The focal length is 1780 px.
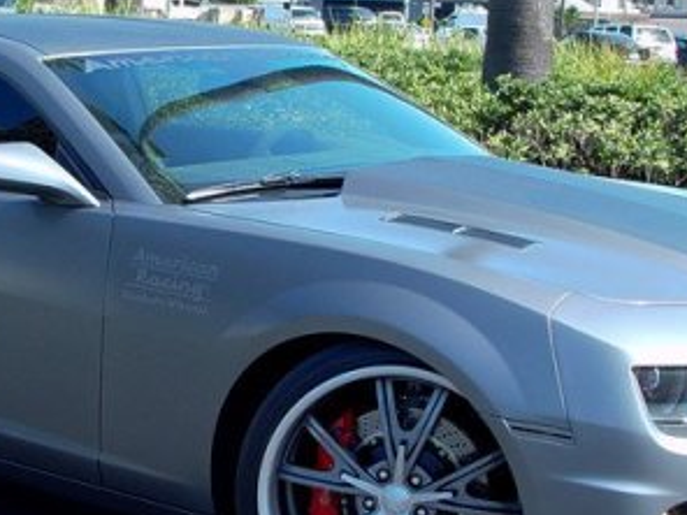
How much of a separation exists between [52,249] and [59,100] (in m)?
0.45

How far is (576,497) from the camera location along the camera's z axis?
389 centimetres

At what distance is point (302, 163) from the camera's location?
5.04 metres

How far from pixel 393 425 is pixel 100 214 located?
1035 mm

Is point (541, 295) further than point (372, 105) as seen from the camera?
No

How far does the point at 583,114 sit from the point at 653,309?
5589 mm

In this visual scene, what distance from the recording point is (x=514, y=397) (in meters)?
3.95

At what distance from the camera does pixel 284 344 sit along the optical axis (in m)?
4.33

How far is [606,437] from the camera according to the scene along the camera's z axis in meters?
3.86

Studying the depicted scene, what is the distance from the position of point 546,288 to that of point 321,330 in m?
0.55

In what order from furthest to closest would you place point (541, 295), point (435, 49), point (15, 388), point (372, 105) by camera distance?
point (435, 49)
point (372, 105)
point (15, 388)
point (541, 295)

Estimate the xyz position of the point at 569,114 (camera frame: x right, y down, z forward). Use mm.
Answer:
(1195, -755, 9512)

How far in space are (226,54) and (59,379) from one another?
4.27 feet

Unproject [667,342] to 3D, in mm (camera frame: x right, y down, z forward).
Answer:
(706, 185, 3932)

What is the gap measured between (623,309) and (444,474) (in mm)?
579

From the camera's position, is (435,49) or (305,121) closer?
(305,121)

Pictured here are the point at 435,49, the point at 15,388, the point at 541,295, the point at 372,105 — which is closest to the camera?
the point at 541,295

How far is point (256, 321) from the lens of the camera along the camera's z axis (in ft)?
14.2

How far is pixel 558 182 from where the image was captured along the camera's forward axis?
5.12 metres

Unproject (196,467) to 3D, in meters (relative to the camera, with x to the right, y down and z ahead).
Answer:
(-0.37, 0.53, 4.50)

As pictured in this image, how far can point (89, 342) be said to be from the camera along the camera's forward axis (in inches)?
183

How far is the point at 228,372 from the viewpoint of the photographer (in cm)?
439

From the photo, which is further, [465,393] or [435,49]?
[435,49]
